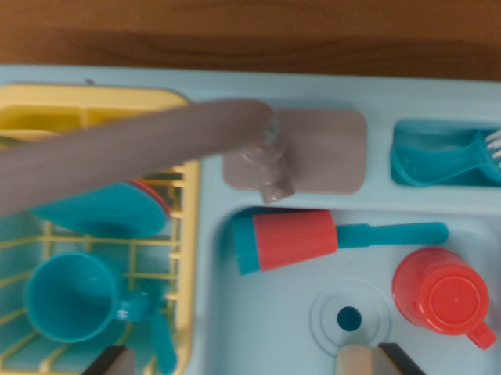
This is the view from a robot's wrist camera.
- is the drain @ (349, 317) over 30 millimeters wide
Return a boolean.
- true
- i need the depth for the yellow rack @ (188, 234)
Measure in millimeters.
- 288 millimeters.
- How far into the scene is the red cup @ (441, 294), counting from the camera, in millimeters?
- Maybe 307 millimeters.
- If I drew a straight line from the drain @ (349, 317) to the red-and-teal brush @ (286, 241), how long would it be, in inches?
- I'd say 3.4 inches.
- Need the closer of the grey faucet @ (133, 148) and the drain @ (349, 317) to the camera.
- The grey faucet is closer.
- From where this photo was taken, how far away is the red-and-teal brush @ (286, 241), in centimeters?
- 31.8 centimeters, roughly.
